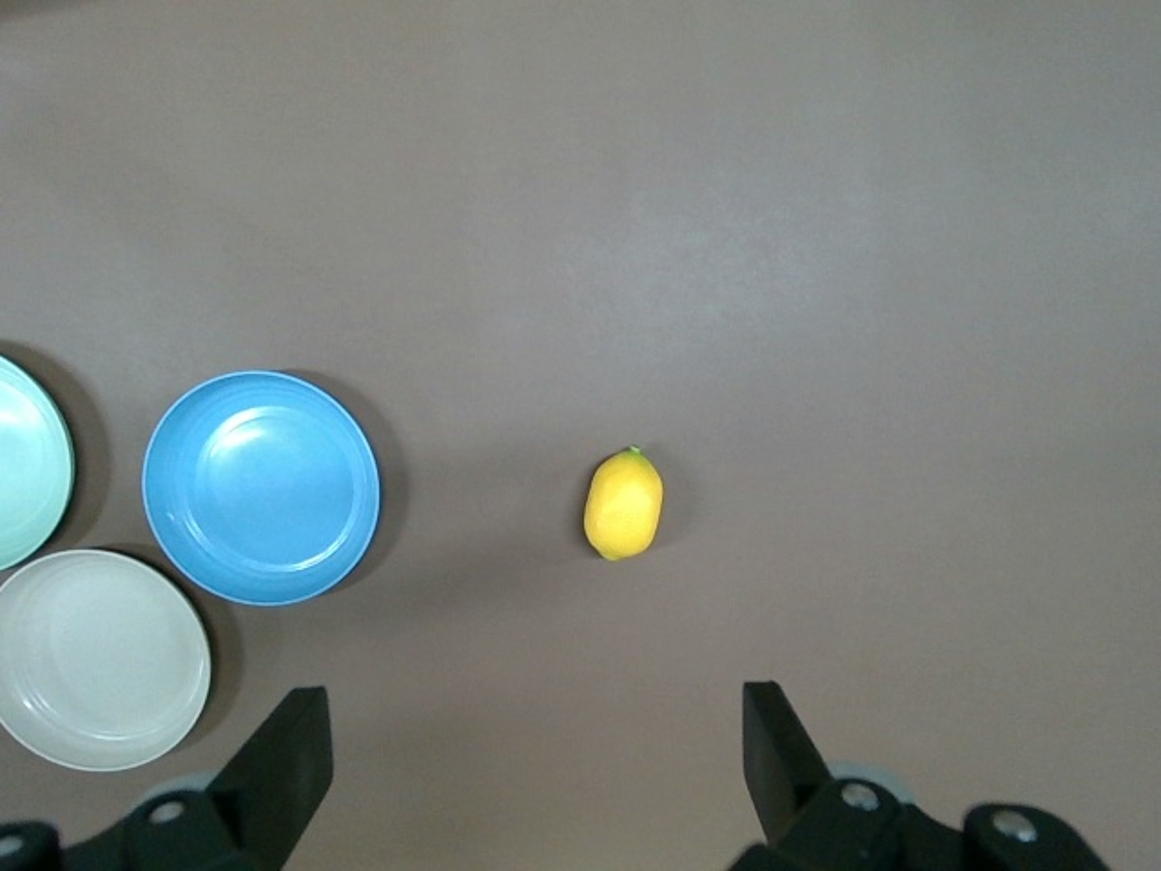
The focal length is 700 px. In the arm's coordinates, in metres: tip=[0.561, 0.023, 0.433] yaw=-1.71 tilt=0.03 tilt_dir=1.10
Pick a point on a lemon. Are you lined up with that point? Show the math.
Lemon: at (623, 505)
Spot straight below the gripper: (583, 454)
Error right in the image ≈ 0.032 m
Error up in the image ≈ -0.031 m
Image right, in the arm's axes = (cos(yaw), sin(yaw)) = (cos(-1.71), sin(-1.71)) = (-0.139, -0.990)
Image up, in the arm's axes = (-sin(yaw), cos(yaw)) = (0.990, -0.139)
Move = error right × image right + error up × image up = 0.032 × (-0.139, -0.990) + (-0.031) × (0.990, -0.139) = (-0.035, -0.027) m
New position = tip + move = (0.561, 0.023) + (-0.035, -0.027) = (0.526, -0.004) m
Length of the move = √((-0.035)² + (-0.027)²) = 0.044 m
Lined up (within 0.02 m)? 0.044 ≥ 0.02, so no
